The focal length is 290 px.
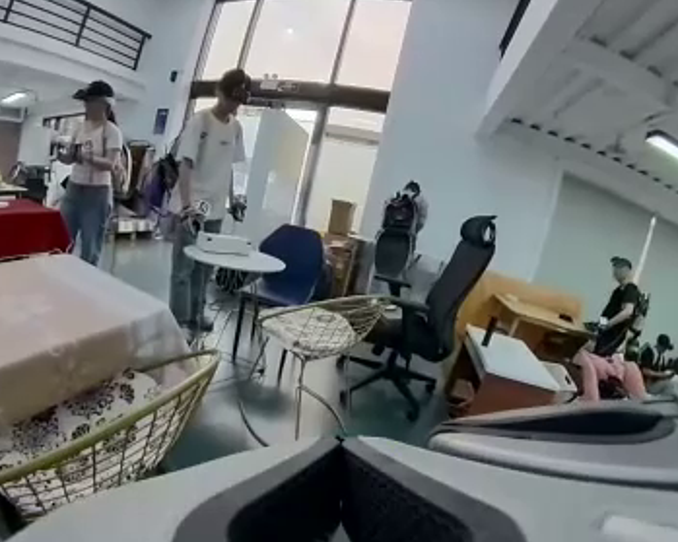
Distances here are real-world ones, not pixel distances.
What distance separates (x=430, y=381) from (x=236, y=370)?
47.75 inches

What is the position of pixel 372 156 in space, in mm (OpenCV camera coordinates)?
(449, -1578, 3898)

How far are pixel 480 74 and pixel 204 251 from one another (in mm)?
3798

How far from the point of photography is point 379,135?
382.1 cm

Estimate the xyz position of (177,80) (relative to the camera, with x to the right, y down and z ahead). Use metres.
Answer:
(-2.626, -3.173, 4.056)

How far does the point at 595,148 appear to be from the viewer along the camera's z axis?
2930 millimetres

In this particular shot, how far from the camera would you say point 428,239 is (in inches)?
140.07

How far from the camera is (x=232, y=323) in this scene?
2.16 m

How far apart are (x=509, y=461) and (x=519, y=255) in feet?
13.15

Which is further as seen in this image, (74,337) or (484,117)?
(484,117)

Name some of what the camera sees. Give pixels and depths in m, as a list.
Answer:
- chair [90, 434]: 0.219 m

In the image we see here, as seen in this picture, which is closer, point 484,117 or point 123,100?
point 484,117

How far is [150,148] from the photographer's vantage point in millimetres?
4114

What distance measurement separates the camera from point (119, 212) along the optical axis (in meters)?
3.86

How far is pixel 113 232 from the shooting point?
3489 millimetres

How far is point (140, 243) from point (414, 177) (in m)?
3.80

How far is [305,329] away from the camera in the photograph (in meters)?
1.18

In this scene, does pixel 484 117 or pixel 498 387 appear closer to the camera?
pixel 498 387
